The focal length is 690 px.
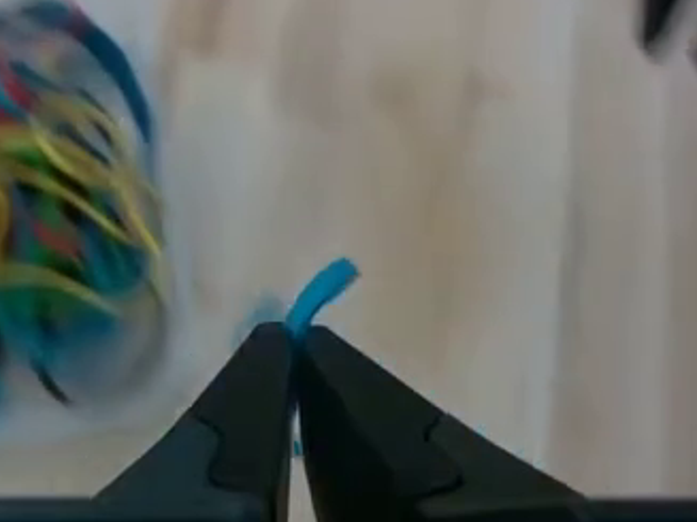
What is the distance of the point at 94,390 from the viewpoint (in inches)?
10.06

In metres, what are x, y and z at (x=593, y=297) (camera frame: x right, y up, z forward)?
(0.098, -0.014, 0.304)

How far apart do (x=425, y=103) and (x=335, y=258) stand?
8.6cm

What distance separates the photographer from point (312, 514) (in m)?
0.26

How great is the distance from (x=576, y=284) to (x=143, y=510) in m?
0.29

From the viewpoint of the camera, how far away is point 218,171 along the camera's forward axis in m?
0.29

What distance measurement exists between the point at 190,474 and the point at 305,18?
0.972 ft

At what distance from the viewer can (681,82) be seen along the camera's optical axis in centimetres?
34.3

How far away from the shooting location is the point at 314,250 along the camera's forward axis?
0.956 feet

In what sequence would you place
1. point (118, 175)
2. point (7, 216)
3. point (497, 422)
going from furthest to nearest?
point (497, 422), point (118, 175), point (7, 216)

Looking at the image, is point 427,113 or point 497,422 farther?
point 427,113

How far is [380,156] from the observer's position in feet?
1.01

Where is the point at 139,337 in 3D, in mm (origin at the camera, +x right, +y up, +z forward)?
(-82, -30, 263)

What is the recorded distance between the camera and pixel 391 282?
292 mm

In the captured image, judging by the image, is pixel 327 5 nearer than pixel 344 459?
No

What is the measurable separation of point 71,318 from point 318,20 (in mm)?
184

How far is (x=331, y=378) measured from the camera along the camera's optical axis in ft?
0.29

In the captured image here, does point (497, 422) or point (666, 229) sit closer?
point (497, 422)

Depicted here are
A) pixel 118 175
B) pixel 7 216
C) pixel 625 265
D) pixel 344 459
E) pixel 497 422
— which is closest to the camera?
pixel 344 459

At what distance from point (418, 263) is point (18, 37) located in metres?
0.19

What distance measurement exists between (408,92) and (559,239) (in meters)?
0.09

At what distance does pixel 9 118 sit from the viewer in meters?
0.23

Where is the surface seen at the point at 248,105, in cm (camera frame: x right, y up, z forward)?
(-4.6, 7.0, 30.6)
